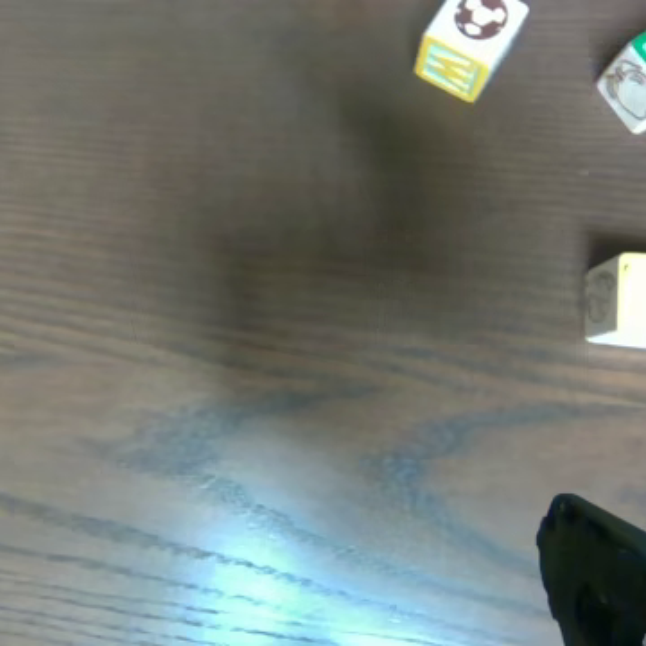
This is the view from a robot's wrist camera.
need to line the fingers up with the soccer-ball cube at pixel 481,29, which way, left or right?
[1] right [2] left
[1]
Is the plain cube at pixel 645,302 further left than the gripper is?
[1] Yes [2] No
[2]
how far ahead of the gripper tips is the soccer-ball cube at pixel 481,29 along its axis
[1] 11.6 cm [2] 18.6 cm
[2]
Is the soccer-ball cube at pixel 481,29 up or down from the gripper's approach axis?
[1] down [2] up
[2]
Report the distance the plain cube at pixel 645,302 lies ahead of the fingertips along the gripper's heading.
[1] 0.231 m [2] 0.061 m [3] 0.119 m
[3]
